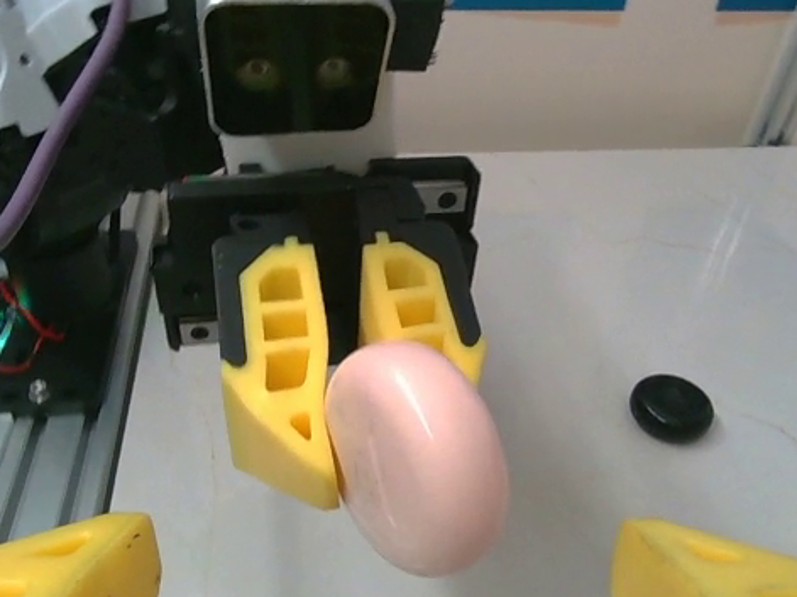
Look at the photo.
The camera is 31.1 centimeters above the table.
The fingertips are 22.6 centimeters off the table.
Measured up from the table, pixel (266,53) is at 26.2 centimeters.
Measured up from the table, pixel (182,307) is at 18.2 centimeters.
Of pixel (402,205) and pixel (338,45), pixel (402,205) is lower.
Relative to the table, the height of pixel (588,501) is 0.0 centimeters.
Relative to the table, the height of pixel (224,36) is 26.7 centimeters.
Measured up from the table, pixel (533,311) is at 0.0 centimeters.
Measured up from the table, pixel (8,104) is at 17.3 centimeters.
